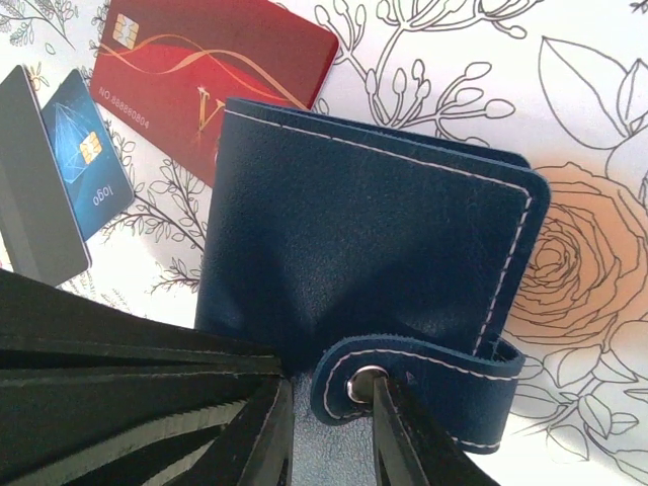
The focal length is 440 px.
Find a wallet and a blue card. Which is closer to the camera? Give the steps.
Wallet: pixel (377, 222), depth ≈ 9.0 cm
Blue card: pixel (93, 176), depth ≈ 15.8 cm
Compare the depths: 9.0 < 15.8
Closer to the camera: wallet
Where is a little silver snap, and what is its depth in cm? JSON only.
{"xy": [358, 385], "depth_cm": 9.2}
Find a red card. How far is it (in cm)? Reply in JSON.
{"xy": [192, 53], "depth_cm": 12.9}
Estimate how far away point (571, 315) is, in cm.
9.1
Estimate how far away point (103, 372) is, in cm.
7.3
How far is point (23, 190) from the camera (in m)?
0.180
